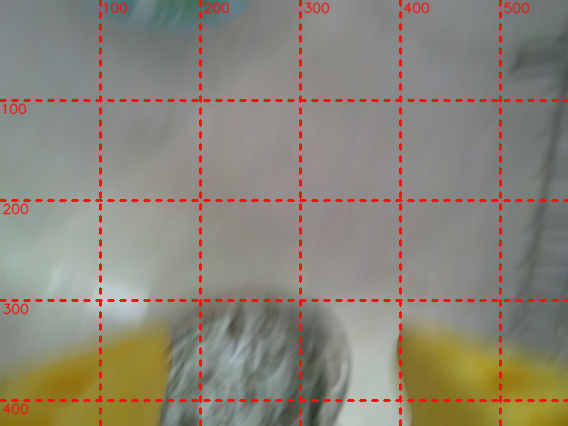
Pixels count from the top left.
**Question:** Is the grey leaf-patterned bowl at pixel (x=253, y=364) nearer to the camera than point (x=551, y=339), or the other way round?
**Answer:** grey leaf-patterned bowl at pixel (x=253, y=364)

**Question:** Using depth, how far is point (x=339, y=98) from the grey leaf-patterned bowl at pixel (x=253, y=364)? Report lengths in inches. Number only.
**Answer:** 7

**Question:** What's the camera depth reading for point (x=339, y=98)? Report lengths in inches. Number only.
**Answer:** 9

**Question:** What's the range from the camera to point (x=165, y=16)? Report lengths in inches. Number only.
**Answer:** 5

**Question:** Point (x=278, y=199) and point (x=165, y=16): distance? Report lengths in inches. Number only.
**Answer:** 5

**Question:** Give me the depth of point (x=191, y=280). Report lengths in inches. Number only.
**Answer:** 9

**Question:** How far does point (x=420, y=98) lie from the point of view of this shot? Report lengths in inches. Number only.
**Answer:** 10

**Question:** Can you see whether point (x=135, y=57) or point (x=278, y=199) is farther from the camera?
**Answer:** point (x=278, y=199)

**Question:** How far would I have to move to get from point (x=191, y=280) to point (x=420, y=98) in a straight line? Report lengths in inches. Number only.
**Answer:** 8

